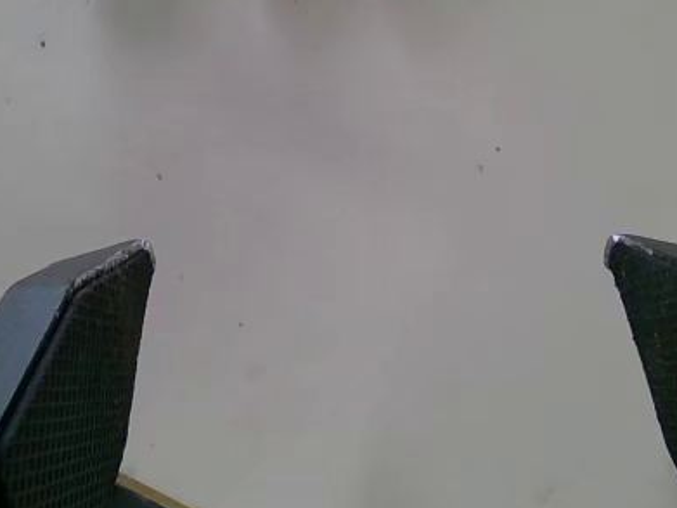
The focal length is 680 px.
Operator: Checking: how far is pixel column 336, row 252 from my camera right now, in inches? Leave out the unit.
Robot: 7.4
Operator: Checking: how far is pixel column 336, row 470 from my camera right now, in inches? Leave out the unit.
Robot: 6.7
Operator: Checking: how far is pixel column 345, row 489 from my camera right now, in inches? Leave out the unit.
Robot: 6.6
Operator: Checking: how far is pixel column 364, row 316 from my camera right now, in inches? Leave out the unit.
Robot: 7.2
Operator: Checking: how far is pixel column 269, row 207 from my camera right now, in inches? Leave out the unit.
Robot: 7.4
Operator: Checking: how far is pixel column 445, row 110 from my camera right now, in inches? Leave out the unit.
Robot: 8.1
